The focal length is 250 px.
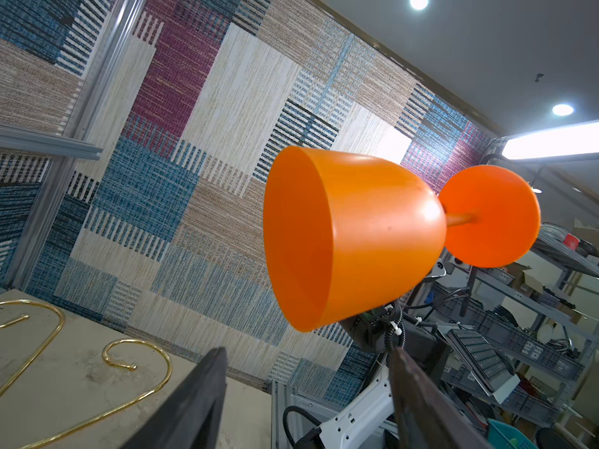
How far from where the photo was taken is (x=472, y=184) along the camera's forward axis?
19.4 centimetres

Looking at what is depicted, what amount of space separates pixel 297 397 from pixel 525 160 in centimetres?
88.3

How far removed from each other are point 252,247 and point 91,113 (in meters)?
0.50

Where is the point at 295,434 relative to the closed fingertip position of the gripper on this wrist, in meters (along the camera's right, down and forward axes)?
(-0.010, 0.446, 0.554)

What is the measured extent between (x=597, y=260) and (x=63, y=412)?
11.878 ft

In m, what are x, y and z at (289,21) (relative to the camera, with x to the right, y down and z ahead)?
(-0.024, -0.484, 0.629)

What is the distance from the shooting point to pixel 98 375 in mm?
554

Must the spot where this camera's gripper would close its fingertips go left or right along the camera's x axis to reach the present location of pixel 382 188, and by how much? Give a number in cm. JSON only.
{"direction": "right", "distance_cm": 3.7}

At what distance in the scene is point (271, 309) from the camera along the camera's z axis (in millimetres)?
760

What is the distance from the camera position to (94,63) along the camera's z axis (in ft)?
1.94

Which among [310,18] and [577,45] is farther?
[577,45]

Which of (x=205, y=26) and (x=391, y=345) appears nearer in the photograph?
(x=391, y=345)

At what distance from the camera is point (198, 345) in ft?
2.49

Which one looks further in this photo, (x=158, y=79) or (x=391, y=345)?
(x=158, y=79)

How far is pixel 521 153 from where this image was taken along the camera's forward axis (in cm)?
62.8

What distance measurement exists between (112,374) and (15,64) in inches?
23.26

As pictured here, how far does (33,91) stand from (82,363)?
0.53m

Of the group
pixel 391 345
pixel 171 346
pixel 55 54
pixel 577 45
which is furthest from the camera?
pixel 577 45

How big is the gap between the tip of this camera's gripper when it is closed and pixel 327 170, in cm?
7.2

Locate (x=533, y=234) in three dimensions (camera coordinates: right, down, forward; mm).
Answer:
(159, 6, 167)

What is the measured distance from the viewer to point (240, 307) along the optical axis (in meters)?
0.75

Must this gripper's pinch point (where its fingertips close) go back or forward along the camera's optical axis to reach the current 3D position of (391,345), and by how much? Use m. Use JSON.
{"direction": "forward", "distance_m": 0.265}

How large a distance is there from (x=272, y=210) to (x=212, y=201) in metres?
0.59

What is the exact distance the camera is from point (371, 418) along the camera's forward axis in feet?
1.57

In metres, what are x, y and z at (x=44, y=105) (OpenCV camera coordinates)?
(-0.535, -0.235, 0.537)

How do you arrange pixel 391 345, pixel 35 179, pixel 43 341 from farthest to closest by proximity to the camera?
pixel 35 179 → pixel 43 341 → pixel 391 345

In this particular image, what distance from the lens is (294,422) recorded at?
67.8 cm
